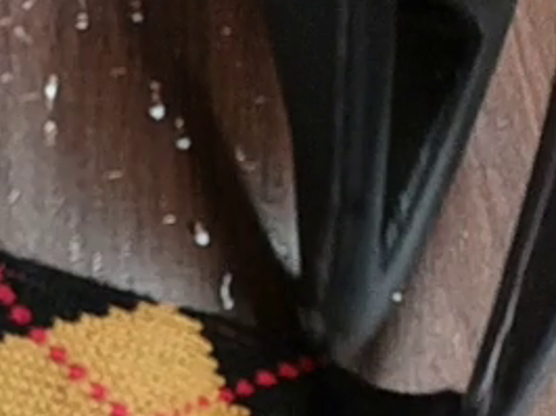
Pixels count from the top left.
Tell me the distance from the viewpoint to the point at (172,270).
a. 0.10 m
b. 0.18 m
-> a
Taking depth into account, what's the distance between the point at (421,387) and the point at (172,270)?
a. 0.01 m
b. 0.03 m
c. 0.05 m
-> c
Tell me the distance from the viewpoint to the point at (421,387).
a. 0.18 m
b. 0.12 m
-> b
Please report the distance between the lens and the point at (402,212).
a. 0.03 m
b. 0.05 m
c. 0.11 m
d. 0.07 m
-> c
